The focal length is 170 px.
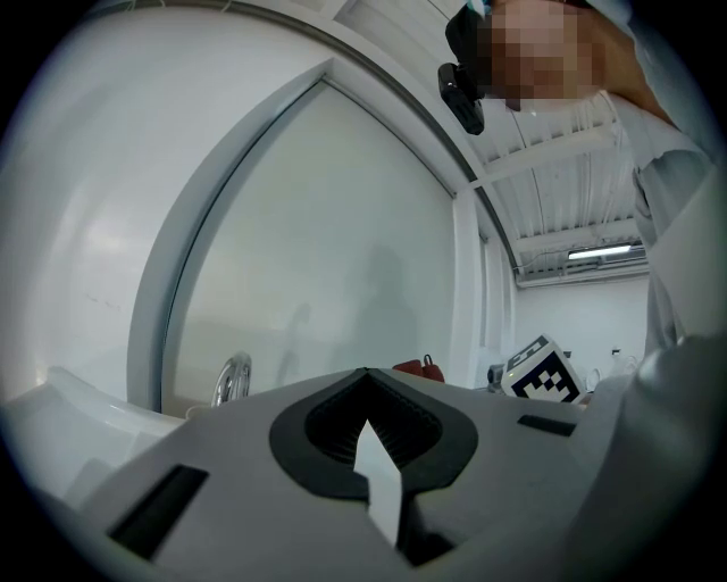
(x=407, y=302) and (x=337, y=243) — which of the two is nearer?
(x=337, y=243)

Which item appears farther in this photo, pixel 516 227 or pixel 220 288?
pixel 516 227

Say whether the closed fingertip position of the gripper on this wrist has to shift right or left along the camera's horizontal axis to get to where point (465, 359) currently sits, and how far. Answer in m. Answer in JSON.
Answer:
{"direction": "right", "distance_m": 0.750}

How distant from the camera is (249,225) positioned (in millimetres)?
476

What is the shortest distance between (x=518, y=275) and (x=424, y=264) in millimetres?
3900

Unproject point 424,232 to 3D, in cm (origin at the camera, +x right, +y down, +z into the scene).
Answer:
(40.2, -38.3, 110.4)

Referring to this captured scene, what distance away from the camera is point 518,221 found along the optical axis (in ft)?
6.630

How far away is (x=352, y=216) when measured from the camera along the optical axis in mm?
737

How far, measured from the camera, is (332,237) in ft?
2.171

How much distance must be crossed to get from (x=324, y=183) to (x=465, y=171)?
5.557 ft

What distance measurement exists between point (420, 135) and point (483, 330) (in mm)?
2234

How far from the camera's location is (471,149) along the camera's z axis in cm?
116.4

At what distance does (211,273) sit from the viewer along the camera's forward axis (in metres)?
0.398

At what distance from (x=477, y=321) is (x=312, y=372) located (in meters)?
1.298

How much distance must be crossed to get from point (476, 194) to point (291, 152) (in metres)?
2.031

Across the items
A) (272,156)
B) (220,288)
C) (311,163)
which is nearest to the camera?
(220,288)

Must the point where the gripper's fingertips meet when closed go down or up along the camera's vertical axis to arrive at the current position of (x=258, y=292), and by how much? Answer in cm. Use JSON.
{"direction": "up", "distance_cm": 3.9}

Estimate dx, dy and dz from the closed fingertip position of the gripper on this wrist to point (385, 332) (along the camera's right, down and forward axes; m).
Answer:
(0.085, 0.155, 0.669)

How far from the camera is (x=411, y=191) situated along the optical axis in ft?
3.565

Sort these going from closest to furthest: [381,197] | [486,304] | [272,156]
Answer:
[272,156]
[381,197]
[486,304]

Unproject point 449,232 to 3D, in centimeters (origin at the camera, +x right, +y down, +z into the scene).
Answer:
(74.6, -49.8, 139.4)

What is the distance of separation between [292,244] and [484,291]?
7.687ft

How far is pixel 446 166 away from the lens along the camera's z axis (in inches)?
52.87

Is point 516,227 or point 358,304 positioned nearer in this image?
point 358,304

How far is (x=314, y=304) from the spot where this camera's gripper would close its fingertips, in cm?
51.3

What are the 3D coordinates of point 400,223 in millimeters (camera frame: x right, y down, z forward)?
(203, -379, 948)

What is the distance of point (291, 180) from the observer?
574 millimetres
